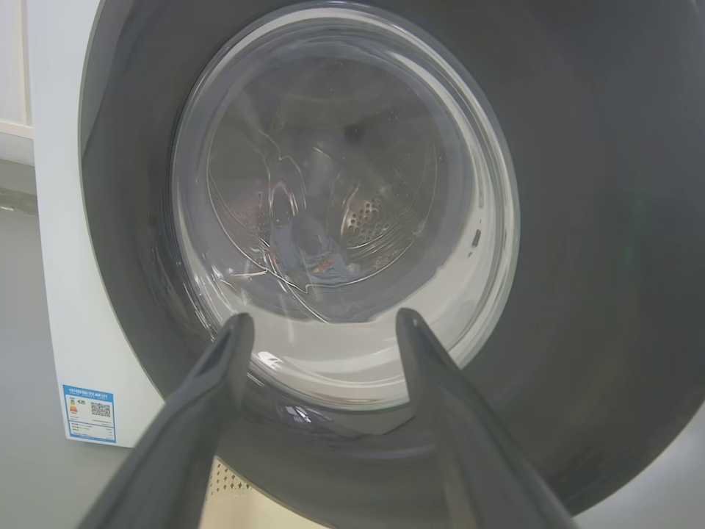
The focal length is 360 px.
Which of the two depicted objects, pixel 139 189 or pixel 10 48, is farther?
pixel 10 48

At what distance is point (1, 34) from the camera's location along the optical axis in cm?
74.8

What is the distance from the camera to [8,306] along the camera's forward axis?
67.0 cm

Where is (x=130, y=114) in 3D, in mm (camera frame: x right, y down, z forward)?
(-192, -130, 290)

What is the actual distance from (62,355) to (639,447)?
557 mm

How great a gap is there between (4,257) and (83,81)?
0.80m

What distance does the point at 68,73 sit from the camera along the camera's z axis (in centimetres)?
28.2

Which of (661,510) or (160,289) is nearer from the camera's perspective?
(160,289)

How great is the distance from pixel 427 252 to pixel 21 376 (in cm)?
69.5

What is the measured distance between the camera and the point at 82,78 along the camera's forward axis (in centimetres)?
28.1

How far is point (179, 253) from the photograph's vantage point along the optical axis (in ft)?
1.16

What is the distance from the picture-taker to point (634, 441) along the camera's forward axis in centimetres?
18.2

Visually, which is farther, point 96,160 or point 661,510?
point 661,510

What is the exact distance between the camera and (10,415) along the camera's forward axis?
19.49 inches

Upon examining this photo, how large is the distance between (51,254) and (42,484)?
327 mm

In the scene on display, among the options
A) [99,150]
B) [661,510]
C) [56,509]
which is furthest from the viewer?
[661,510]

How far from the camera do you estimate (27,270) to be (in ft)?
2.51

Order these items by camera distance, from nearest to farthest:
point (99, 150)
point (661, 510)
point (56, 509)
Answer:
point (99, 150), point (56, 509), point (661, 510)

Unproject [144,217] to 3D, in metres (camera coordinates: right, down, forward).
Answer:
(-0.203, -0.046, 0.333)

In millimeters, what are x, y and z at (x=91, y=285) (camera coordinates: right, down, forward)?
(-292, 24, 377)

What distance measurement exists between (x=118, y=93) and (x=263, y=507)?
0.55 m

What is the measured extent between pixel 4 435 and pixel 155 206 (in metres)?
0.46

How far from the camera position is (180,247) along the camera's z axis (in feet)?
1.16
